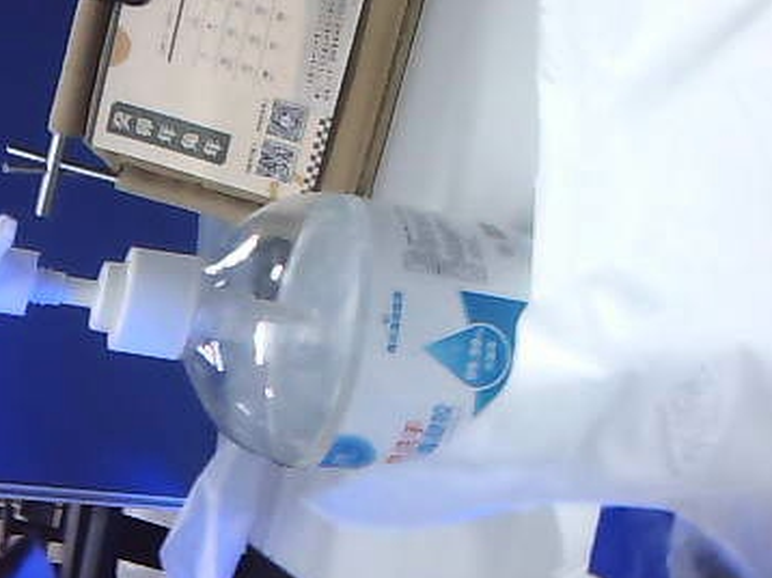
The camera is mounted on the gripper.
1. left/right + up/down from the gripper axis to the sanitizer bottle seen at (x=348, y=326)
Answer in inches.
left by 1.0; down by 4.0
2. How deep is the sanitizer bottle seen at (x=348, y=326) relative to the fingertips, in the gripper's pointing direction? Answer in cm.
15.0
